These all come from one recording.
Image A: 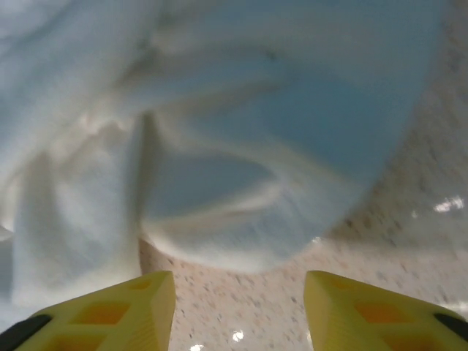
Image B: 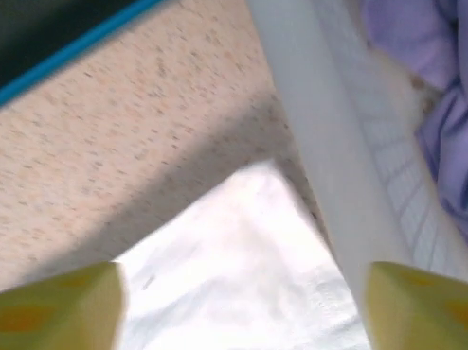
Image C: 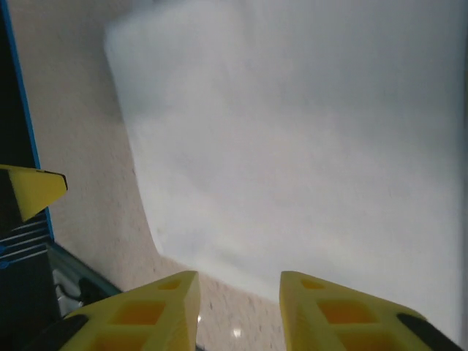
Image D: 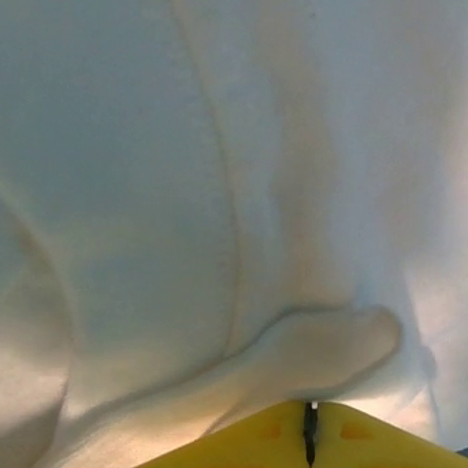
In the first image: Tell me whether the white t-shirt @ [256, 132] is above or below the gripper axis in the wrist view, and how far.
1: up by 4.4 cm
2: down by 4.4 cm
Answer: 1
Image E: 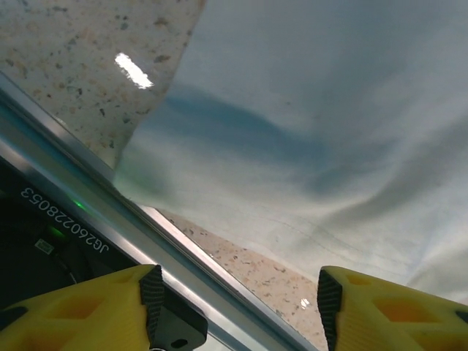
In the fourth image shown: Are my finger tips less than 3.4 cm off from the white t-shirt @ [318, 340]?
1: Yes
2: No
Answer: 1
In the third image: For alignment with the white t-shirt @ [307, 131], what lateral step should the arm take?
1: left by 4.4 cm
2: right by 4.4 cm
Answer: 2
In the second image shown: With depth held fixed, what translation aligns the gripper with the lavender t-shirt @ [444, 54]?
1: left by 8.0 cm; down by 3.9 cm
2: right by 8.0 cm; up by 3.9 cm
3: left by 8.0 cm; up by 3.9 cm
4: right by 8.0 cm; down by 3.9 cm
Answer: 2
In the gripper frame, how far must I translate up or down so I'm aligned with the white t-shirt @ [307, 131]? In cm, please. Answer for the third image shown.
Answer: Up by 1.8 cm.
